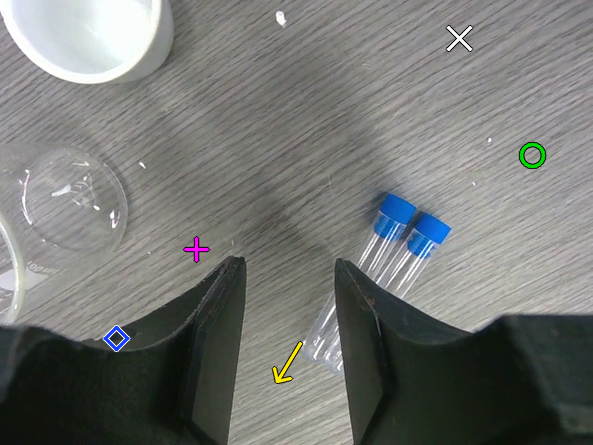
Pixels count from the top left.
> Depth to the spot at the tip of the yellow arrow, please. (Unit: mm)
178 mm
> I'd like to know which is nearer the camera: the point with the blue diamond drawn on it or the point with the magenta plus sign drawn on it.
the point with the blue diamond drawn on it
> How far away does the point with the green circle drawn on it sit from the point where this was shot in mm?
151 mm
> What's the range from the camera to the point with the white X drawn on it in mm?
139 mm
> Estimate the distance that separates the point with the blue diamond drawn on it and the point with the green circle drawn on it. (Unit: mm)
164 mm
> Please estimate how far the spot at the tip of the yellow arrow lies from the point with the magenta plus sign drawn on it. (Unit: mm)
77 mm
